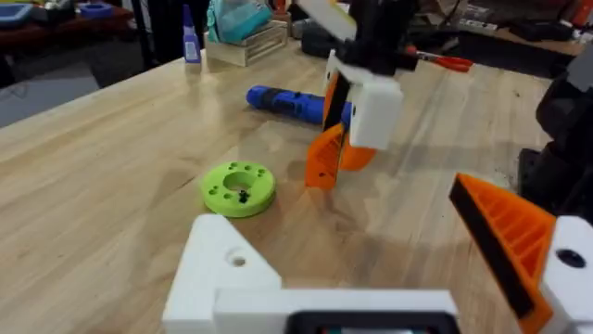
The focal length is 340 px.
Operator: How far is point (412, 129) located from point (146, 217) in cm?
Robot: 43.8 centimetres.
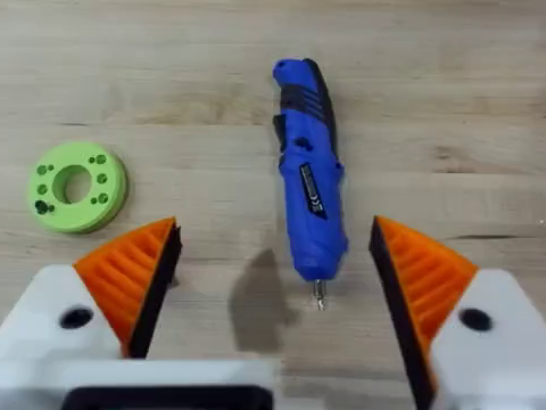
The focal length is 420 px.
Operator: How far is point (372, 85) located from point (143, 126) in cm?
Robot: 23.2 centimetres.
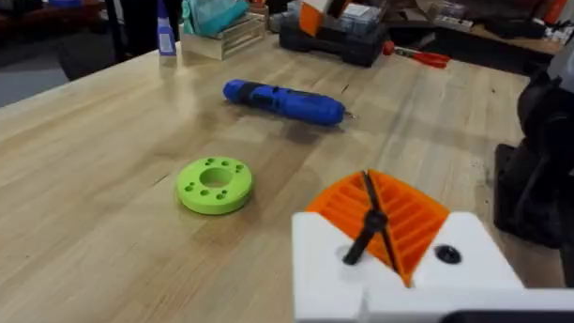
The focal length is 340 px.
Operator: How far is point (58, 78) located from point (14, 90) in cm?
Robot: 16.8 centimetres.
